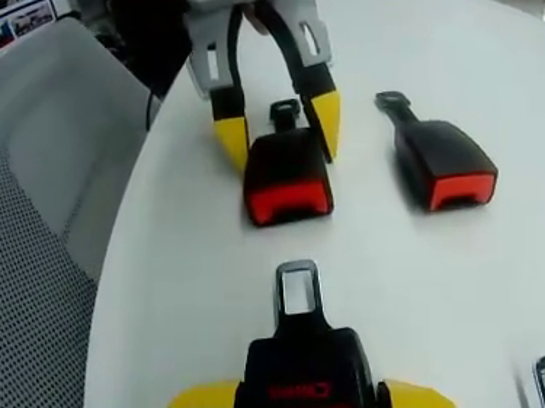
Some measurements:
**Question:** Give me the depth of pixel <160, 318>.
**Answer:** The camera is 0.158 m from pixel <160, 318>.

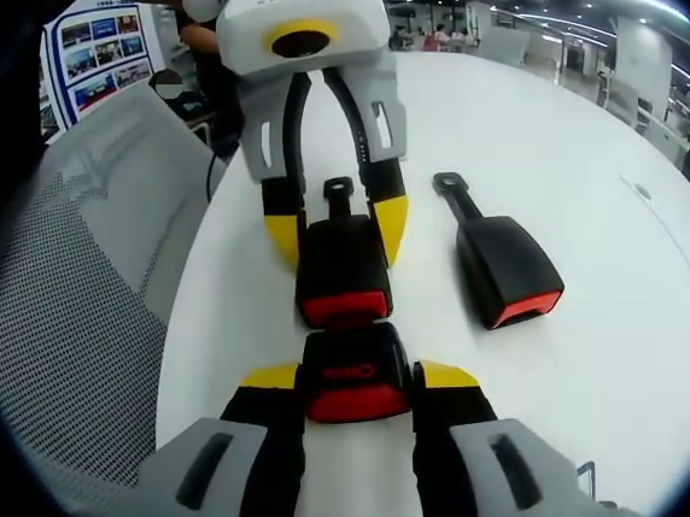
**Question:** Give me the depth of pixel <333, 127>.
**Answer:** The camera is 0.366 m from pixel <333, 127>.

